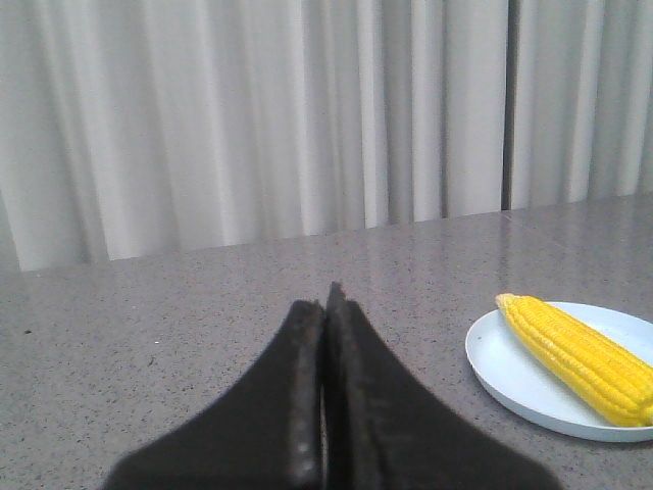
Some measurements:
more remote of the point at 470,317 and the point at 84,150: The point at 84,150.
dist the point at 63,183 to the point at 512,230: 68.5 centimetres.
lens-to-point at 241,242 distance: 81.3 centimetres.
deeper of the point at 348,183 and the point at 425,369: The point at 348,183.
